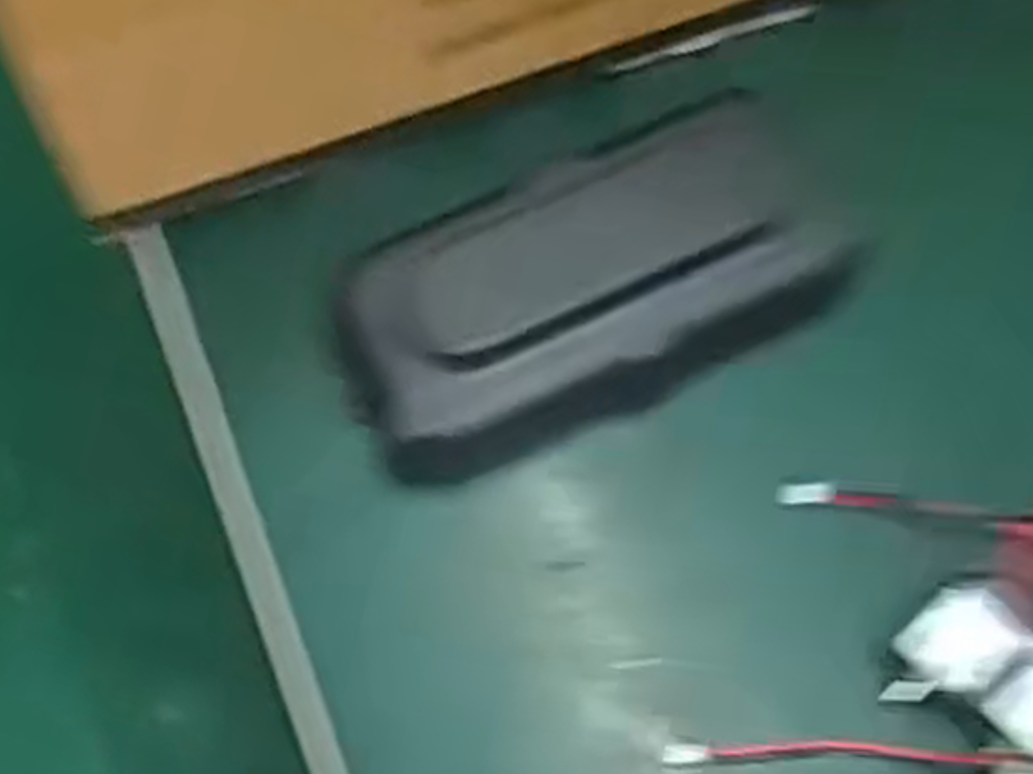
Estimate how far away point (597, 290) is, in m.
0.298
